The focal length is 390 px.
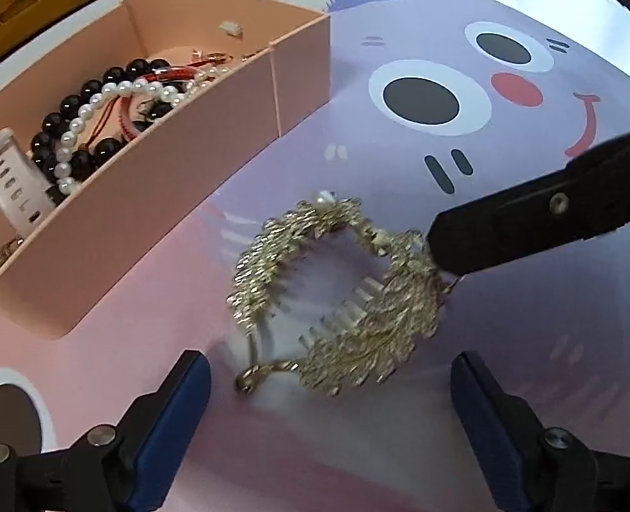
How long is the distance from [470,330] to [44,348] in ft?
0.54

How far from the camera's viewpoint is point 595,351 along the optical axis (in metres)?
0.12

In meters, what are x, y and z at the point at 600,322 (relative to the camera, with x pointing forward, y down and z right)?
(0.126, 0.026, 0.114)

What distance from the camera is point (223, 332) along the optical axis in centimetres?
13.1

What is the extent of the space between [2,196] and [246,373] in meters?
0.10

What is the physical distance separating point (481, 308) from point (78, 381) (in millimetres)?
150

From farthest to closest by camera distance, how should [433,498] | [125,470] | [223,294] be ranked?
1. [223,294]
2. [433,498]
3. [125,470]

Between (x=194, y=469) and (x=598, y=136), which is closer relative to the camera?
(x=194, y=469)

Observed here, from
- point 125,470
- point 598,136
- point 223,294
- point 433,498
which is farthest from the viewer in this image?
point 598,136

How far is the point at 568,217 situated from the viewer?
8.0cm

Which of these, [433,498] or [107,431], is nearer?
[107,431]

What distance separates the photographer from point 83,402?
11.8 cm

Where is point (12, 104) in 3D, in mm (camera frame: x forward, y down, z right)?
(158, -84, -168)

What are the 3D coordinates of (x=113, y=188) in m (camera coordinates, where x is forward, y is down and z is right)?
(0.116, -0.022, -0.066)

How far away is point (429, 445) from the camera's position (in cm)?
11.0

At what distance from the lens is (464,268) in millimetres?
105

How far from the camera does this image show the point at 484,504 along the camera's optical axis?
99 mm

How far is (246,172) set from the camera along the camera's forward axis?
166 millimetres

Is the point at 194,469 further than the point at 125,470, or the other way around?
the point at 194,469

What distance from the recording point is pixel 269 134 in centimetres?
16.8

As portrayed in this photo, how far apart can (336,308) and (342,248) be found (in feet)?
0.08

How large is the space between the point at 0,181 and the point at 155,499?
11.1 cm

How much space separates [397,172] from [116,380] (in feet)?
0.46
